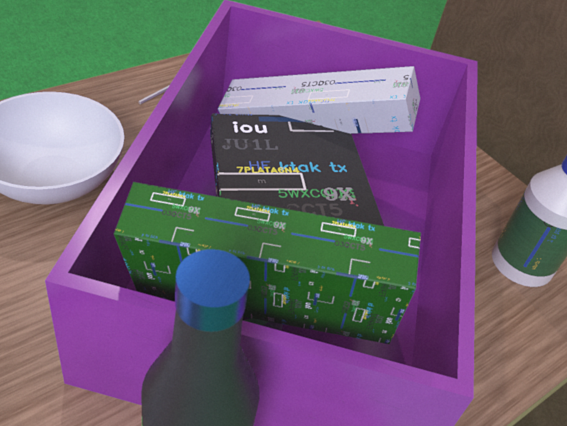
Tell me the depth offset from pixel 101,225 to the box at 332,99.
A) 15.8 centimeters
B) 31.8 centimeters
C) 64.0 centimeters
D) 7.8 centimeters
-> A)
Tell me the depth offset from pixel 269,250 to pixel 49,341.
A) 11.8 centimeters
B) 19.8 centimeters
-> A)
How far is the bowl at 55,147 from the box at 332,99?
A) 13.3 centimeters
B) 6.4 centimeters
C) 3.1 centimeters
D) 27.5 centimeters
-> D)
Give me the depth of the bowl at 55,147.
A) 110.7 centimeters
B) 193.1 centimeters
C) 63.5 centimeters
-> C)
Which of pixel 365,146 or pixel 359,115 is the shorter distance from the camera?
A) pixel 365,146
B) pixel 359,115
-> B)
Pixel 365,146 from pixel 359,115, distance?
A) 26.9 centimeters
B) 58.2 centimeters
C) 5.7 centimeters
D) 12.4 centimeters
-> D)
